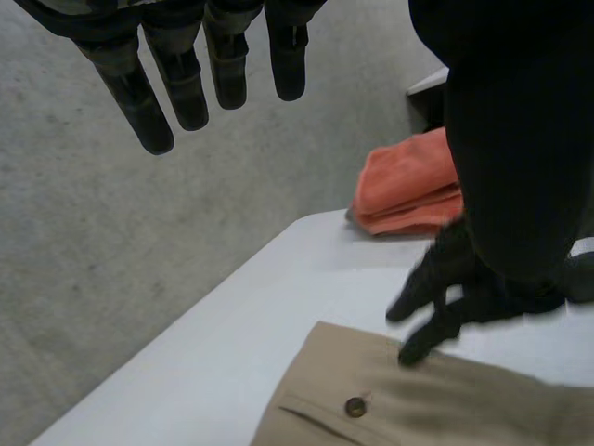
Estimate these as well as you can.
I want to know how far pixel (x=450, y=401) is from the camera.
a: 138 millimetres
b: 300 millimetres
b
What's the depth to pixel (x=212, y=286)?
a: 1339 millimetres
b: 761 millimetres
b
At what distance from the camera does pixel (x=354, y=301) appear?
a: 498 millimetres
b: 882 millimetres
a
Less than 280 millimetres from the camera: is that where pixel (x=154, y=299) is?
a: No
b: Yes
a
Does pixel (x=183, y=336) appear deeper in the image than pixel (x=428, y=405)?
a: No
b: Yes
b
